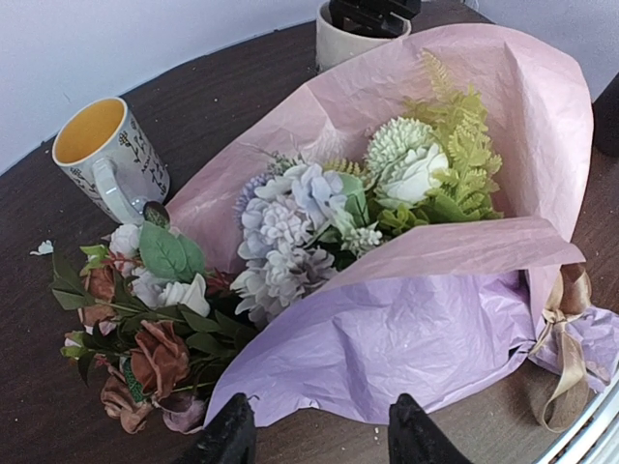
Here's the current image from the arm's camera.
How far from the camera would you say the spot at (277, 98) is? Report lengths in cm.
The camera is 40.8 cm from the spot at (277, 98).
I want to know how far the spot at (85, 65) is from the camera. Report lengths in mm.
Maybe 380 mm.
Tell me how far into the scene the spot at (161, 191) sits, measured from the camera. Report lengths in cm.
That's 32.4 cm.
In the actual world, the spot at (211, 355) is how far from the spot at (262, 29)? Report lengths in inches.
Close to 21.9 in.
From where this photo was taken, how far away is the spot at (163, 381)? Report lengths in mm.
Close to 163 mm.
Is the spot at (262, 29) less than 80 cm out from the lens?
yes
